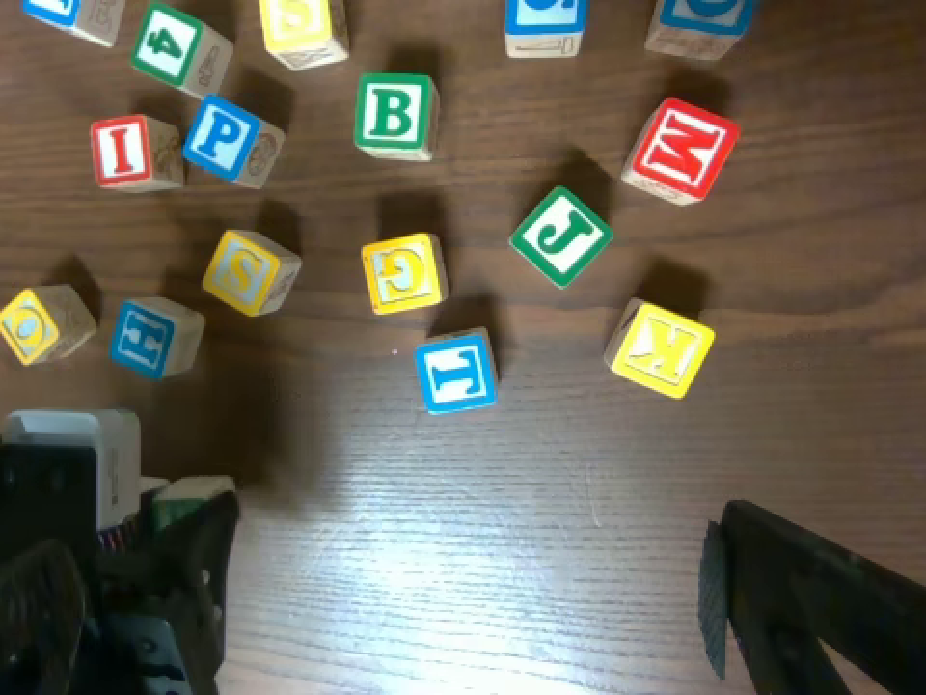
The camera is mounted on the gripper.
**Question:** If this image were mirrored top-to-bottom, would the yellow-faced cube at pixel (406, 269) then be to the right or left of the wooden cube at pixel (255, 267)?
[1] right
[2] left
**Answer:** [1] right

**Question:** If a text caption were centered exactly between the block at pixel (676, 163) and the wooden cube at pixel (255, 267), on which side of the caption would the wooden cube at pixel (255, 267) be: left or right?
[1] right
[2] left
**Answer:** [2] left

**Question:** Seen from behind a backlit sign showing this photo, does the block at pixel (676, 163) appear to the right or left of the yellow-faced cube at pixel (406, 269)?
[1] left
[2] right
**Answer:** [1] left

